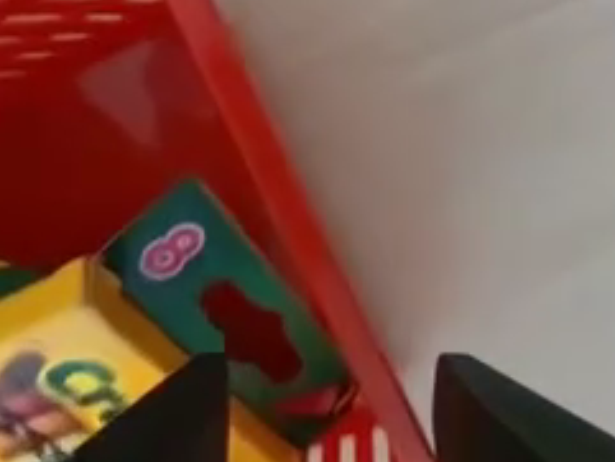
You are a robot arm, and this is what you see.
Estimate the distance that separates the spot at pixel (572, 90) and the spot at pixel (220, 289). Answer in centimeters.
Looks like 7.0 centimeters.
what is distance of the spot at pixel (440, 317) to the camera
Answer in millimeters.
Maybe 164 millimeters.
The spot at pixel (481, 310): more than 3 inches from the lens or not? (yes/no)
yes
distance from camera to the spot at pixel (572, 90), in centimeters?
14.5 centimeters or so.
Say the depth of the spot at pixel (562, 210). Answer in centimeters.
Close to 15.3 centimeters.
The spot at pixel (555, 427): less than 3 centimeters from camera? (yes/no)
no
